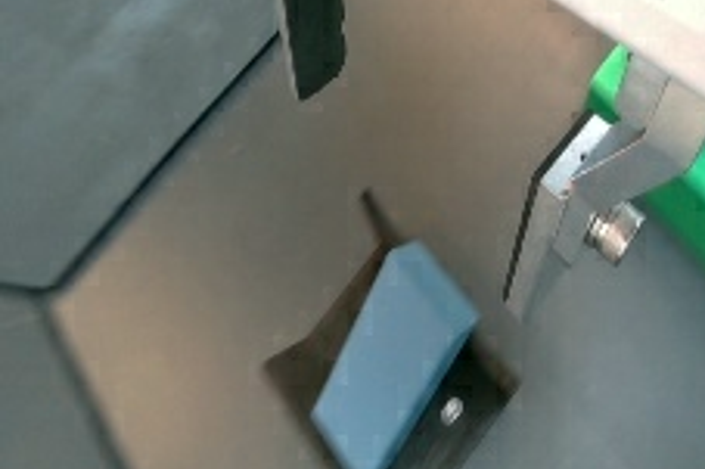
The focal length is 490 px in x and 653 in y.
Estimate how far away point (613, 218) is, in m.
0.105
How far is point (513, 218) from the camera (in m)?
0.344
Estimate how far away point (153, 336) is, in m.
0.366
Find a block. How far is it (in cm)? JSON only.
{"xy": [411, 324], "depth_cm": 25.3}
